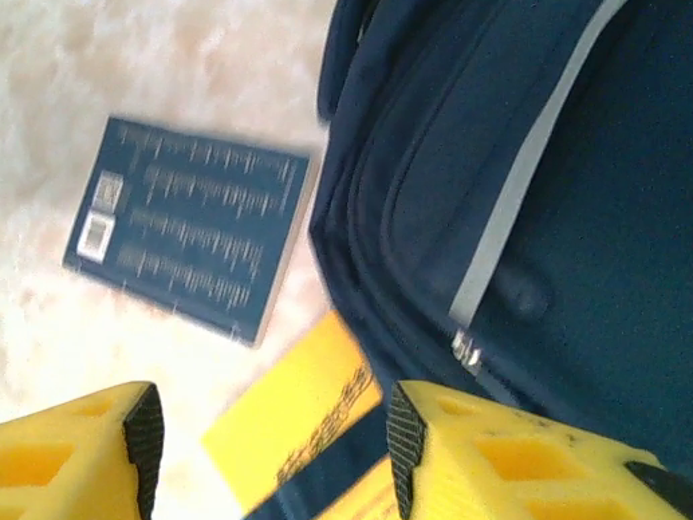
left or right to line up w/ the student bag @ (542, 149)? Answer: Right.
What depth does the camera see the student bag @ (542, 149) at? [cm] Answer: About 20.0 cm.
